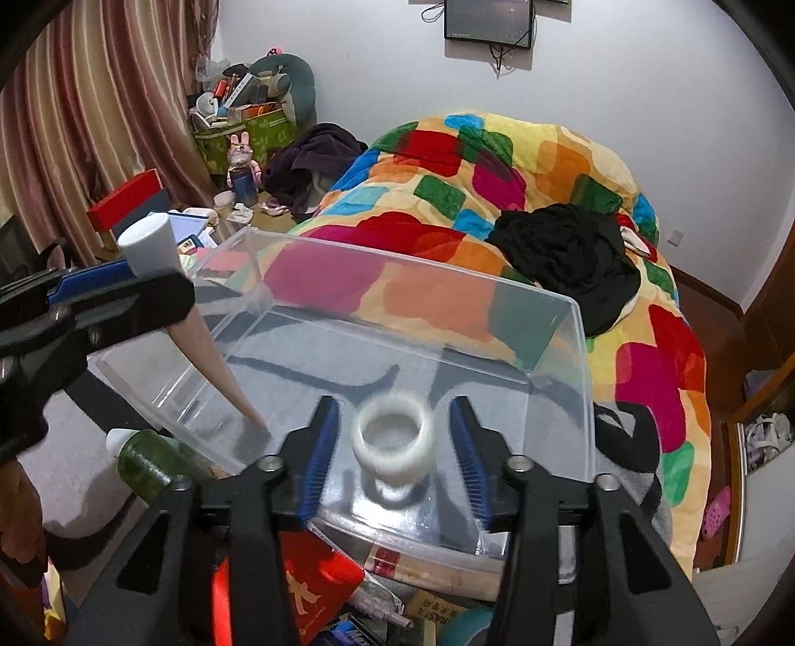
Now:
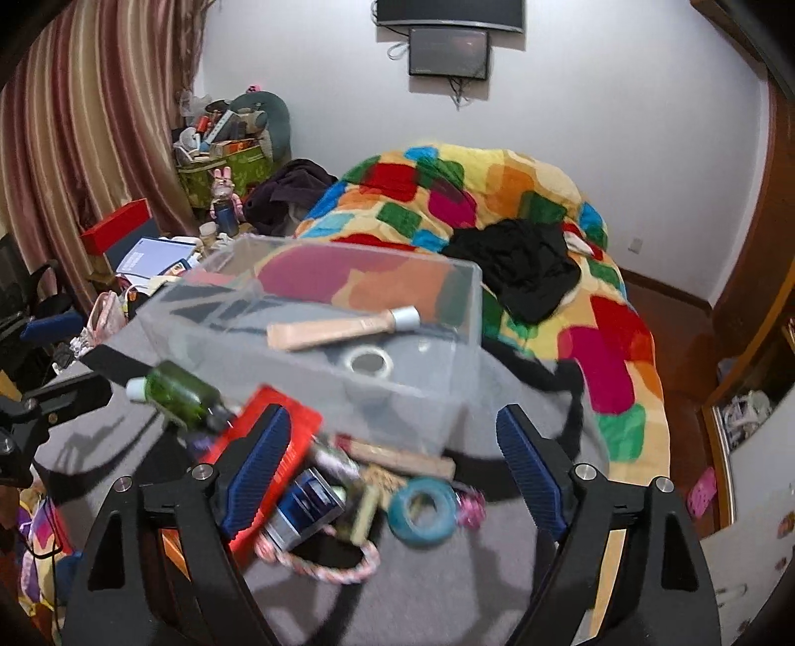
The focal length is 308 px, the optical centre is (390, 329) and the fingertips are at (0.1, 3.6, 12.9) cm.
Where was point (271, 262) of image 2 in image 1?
[283, 264]
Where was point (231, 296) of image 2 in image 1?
[234, 306]
